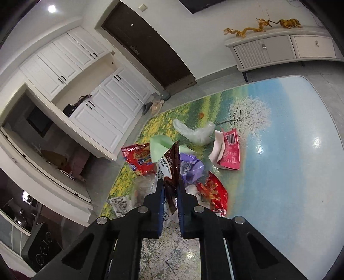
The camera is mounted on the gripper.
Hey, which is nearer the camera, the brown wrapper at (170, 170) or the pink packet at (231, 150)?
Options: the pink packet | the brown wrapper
the brown wrapper

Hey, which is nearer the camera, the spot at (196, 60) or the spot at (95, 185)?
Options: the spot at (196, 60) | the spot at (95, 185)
the spot at (196, 60)

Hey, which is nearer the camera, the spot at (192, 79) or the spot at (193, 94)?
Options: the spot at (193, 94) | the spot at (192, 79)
the spot at (193, 94)

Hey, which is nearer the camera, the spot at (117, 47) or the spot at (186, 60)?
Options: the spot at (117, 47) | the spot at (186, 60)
the spot at (186, 60)

